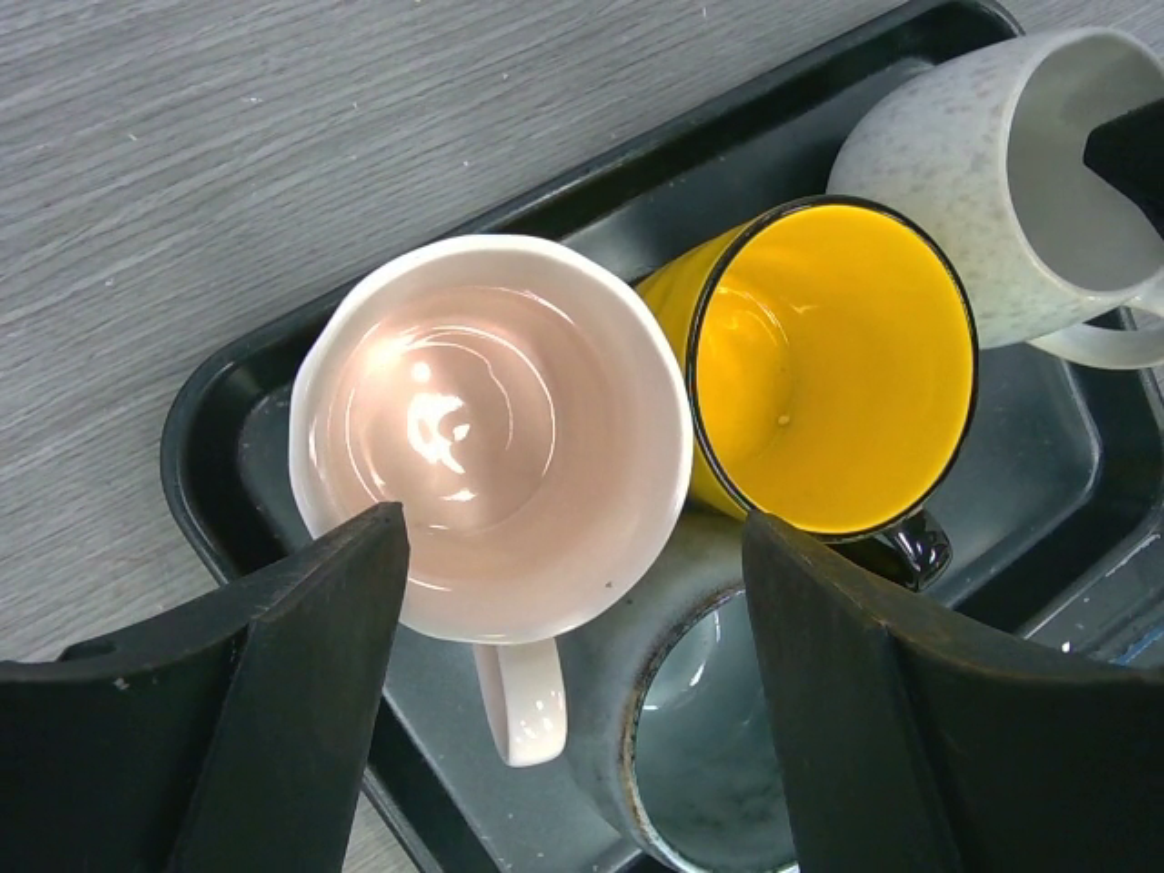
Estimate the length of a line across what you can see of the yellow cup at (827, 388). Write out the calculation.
True span ≈ 8.8 cm
Opposite edges: (781, 205), (865, 536)
Span in pixels = √((865 − 781)² + (536 − 205)²) = 341 px
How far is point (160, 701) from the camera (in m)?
0.063
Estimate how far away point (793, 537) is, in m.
0.123
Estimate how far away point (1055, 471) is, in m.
0.316
